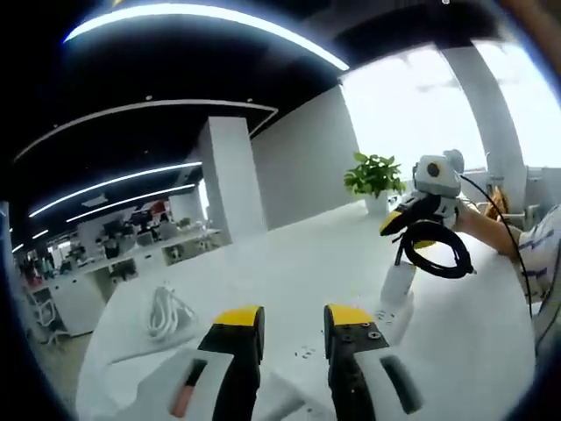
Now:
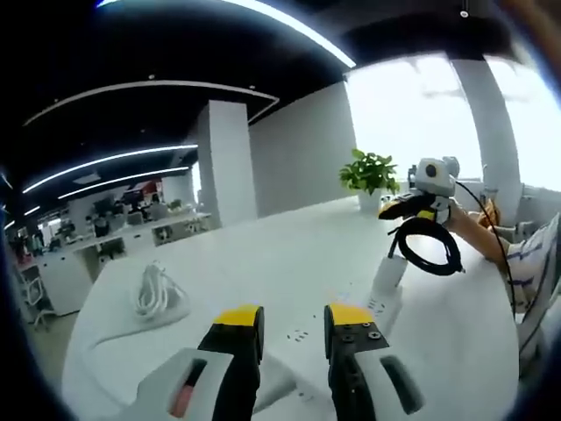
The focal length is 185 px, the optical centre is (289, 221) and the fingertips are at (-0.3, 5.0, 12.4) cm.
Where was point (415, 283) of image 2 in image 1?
[426, 288]
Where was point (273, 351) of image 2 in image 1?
[280, 369]
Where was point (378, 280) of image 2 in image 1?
[386, 289]
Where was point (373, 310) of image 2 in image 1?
[382, 321]
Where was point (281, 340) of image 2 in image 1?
[289, 358]
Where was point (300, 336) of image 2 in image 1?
[307, 353]
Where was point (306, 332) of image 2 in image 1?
[313, 349]
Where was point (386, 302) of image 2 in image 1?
[395, 311]
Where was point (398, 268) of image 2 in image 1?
[406, 276]
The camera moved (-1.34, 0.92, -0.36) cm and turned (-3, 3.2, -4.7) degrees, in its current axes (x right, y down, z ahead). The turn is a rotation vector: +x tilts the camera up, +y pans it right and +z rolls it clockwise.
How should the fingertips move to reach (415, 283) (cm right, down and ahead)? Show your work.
In image 1: (426, 288)
Lens distortion: too large to triangulate
Depth by eye ≈ 25.3 cm
Right of the camera ≈ 22.0 cm
Down from the camera ≈ 10.9 cm
From the fingertips = (right, down, depth) - fingertips = (22.0, 10.9, 25.3) - (-0.3, 5.0, 12.4) = (22.3, 5.9, 12.9) cm
Is that point where the fingertips would close? no
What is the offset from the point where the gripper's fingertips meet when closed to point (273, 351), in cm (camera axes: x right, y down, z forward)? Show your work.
In image 1: (280, 369)
Lens distortion: too large to triangulate
Depth by eye ≈ 15.7 cm
Right of the camera ≈ -1.7 cm
Down from the camera ≈ 13.5 cm
From the fingertips = (right, down, depth) - fingertips = (-1.7, 13.5, 15.7) - (-0.3, 5.0, 12.4) = (-1.4, 8.5, 3.3) cm
Is that point where the fingertips would close? no
